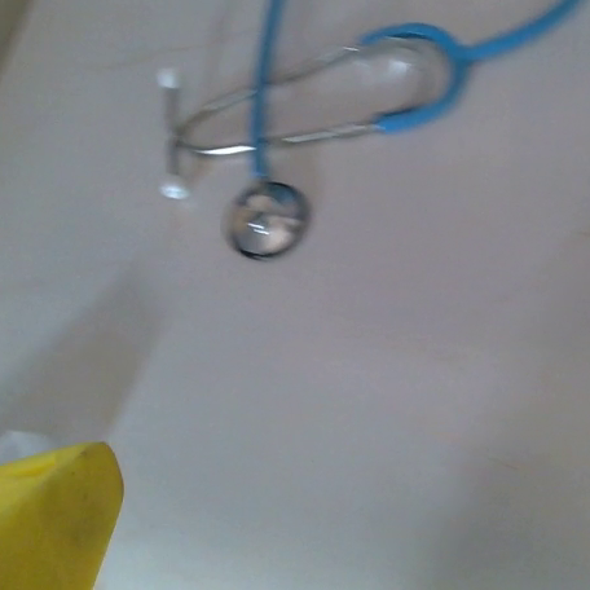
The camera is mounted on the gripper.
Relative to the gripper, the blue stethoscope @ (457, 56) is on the right.
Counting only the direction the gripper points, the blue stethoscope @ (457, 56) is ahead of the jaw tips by 0.24 metres.
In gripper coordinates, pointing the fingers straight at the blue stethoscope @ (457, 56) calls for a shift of 0.05 metres to the right and 0.06 metres up.
